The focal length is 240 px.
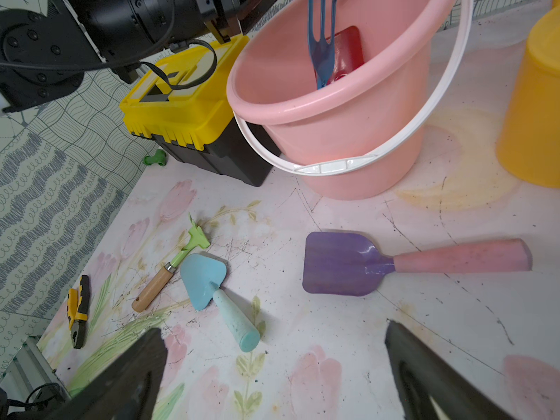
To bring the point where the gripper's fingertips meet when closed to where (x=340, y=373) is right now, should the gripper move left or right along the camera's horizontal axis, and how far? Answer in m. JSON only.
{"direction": "right", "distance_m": 0.063}

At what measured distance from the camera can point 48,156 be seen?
55.9 cm

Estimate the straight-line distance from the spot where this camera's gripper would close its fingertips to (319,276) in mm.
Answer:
194

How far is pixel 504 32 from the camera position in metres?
0.348

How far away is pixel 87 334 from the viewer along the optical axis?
455 millimetres

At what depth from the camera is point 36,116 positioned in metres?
0.538

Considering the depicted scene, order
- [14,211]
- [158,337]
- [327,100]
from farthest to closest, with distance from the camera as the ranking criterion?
[14,211] → [327,100] → [158,337]

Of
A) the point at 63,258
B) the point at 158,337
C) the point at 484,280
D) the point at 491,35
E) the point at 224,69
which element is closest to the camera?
the point at 158,337

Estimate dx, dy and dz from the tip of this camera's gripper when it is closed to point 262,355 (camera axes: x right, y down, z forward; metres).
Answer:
(-0.019, 0.114, 0.188)

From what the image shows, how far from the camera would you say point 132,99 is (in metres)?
0.468

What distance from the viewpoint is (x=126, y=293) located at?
1.504 ft

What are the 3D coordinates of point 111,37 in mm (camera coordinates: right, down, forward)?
(-153, -146, 204)

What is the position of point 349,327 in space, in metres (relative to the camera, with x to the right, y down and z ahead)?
(0.075, 0.117, 0.258)

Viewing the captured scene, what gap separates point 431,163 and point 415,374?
289 mm

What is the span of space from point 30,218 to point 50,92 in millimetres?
543

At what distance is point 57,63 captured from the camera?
18.0 centimetres

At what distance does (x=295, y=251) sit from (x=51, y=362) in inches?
21.65

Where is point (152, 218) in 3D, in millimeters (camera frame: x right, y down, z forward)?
(-305, 19, 551)

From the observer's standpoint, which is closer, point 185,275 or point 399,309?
point 399,309

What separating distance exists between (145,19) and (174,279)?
1.164 feet

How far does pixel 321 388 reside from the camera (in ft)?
0.795

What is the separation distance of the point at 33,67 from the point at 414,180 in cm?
38.9

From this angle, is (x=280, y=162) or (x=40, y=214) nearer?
(x=280, y=162)

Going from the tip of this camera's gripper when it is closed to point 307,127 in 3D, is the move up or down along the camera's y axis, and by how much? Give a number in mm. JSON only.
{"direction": "up", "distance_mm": 116}

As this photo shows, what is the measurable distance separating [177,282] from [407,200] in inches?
14.96

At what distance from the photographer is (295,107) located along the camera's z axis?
17.7cm
